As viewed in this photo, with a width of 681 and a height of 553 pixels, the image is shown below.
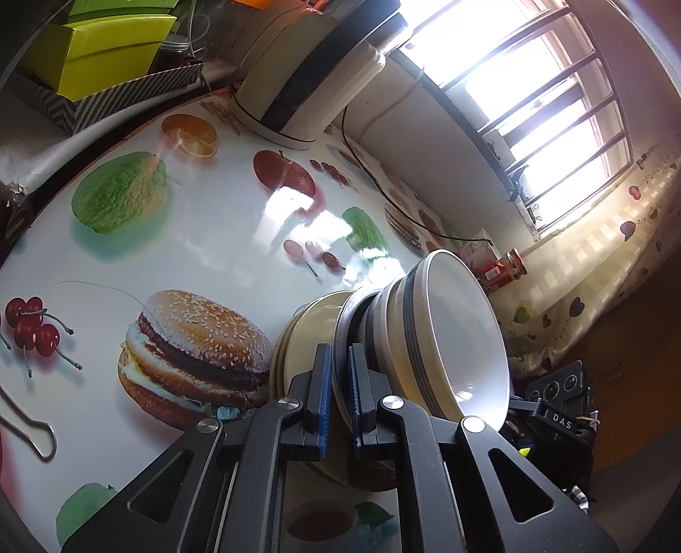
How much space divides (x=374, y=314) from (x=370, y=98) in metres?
0.511

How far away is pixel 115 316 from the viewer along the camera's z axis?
4.20 inches

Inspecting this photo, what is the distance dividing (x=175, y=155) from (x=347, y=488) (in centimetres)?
30.5

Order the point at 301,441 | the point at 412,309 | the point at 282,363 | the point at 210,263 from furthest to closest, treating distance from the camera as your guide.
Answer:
the point at 210,263, the point at 282,363, the point at 412,309, the point at 301,441

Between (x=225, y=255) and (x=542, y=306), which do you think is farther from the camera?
(x=542, y=306)

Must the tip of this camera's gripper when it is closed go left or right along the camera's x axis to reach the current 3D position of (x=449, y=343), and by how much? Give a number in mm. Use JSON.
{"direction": "right", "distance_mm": 77}

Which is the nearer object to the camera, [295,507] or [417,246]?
[295,507]

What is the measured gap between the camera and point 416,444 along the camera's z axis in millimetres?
60

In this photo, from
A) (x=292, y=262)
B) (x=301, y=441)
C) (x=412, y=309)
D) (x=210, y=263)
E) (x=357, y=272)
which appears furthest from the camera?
(x=357, y=272)

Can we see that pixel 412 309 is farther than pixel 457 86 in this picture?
No

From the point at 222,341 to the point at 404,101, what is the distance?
55.4 centimetres

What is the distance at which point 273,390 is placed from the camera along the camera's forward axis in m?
0.142

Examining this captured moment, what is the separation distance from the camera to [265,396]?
0.488ft

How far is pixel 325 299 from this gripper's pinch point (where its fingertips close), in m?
0.054

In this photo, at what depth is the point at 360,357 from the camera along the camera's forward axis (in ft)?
0.357

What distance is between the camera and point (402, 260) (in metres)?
0.357

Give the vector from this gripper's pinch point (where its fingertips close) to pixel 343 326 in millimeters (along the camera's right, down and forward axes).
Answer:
(3, -13, 6)

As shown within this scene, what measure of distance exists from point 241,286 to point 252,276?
13mm

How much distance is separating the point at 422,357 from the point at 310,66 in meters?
0.297

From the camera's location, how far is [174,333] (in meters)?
0.129

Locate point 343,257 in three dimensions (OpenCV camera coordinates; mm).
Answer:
(5, -28, 269)

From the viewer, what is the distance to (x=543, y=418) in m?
0.137

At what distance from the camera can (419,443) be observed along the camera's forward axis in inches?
2.39

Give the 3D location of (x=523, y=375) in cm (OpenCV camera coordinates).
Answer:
(58.8, 28.7, 64.2)

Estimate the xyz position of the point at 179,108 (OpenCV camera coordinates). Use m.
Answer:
(-0.183, -0.204, 0.207)

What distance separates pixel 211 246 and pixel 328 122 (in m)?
0.258

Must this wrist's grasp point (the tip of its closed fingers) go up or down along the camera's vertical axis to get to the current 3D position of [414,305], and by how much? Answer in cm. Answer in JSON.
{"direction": "up", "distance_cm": 2.5}
